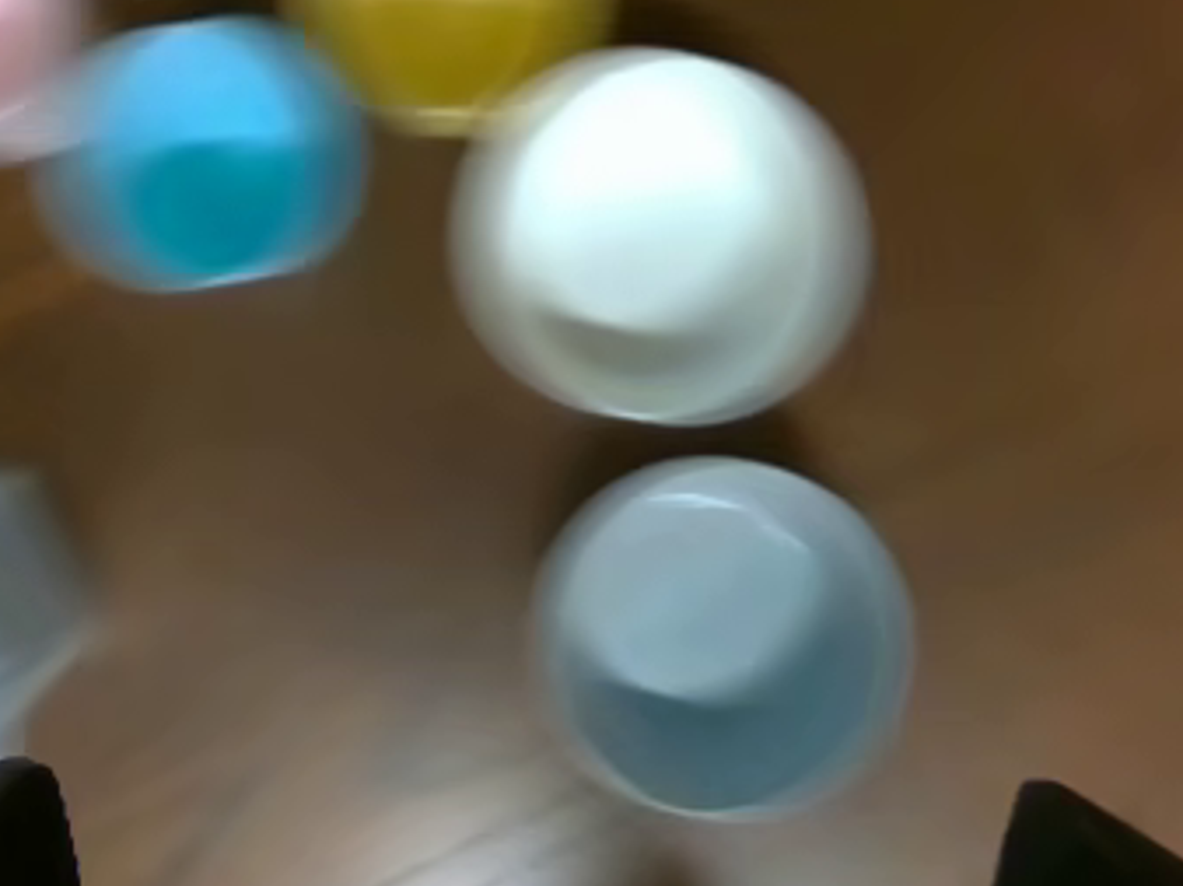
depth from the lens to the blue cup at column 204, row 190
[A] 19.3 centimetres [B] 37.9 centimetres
[B]
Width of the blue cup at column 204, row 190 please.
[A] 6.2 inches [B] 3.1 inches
[B]
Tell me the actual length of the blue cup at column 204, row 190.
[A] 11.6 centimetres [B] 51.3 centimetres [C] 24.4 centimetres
[A]
